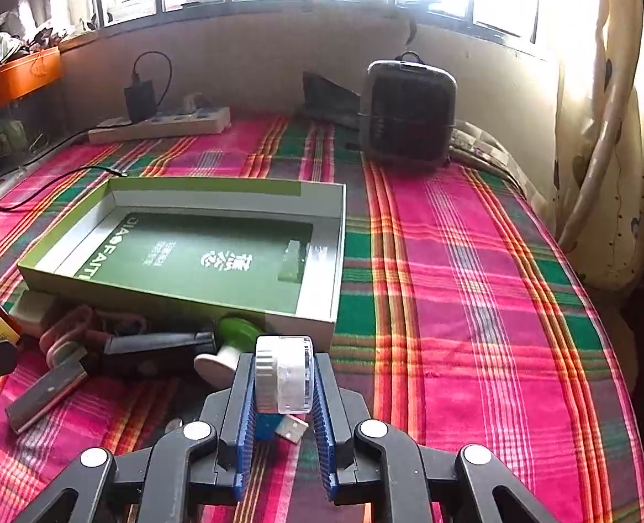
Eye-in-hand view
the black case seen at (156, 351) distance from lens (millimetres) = 161
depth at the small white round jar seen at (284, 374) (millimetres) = 100
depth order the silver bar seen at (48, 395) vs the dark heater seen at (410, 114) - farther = dark heater
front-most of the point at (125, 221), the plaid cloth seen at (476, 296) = plaid cloth seen at (476, 296)
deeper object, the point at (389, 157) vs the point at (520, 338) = point at (389, 157)
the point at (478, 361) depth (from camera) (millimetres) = 201
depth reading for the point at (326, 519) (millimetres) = 125
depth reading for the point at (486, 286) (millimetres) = 256
